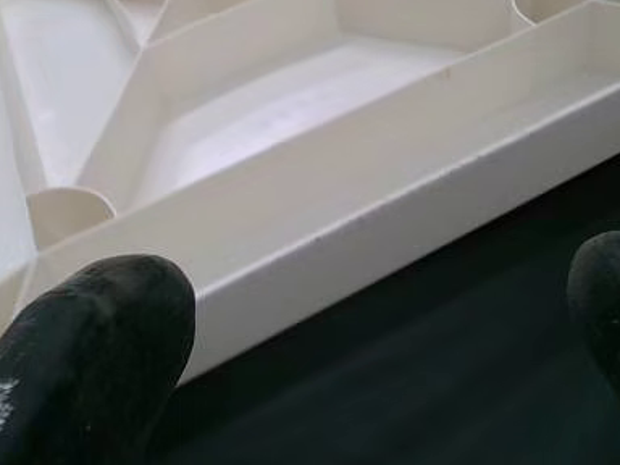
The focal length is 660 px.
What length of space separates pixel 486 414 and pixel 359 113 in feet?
0.331

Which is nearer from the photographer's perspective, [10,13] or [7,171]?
[7,171]

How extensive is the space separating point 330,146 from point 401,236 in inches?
1.68

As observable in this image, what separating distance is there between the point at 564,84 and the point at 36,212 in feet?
0.631

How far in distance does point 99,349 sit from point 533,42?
206mm

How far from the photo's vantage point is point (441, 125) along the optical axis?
0.756 ft

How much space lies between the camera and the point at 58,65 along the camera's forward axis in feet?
1.053

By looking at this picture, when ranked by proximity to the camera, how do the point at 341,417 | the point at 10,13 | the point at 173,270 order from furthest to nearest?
the point at 10,13 → the point at 341,417 → the point at 173,270

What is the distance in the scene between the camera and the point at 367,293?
0.204m

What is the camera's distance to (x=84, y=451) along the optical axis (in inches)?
2.63

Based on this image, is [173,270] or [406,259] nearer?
[173,270]

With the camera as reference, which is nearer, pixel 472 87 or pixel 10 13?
pixel 472 87

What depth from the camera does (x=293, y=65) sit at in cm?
28.1

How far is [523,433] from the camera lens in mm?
168

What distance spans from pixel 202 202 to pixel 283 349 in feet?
0.168

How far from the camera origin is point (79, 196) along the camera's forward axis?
0.210 m

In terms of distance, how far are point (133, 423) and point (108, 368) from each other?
12 mm

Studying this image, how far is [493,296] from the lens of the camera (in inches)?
7.65

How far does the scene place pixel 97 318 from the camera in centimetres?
7.4

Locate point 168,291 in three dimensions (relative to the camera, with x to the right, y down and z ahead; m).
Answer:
(-0.020, 0.008, 0.095)

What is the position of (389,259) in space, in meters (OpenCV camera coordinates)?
(0.025, 0.008, 0.198)

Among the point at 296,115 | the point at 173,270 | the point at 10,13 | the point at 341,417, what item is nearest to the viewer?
the point at 173,270

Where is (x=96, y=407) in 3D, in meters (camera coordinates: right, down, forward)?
(-0.022, 0.018, 0.069)
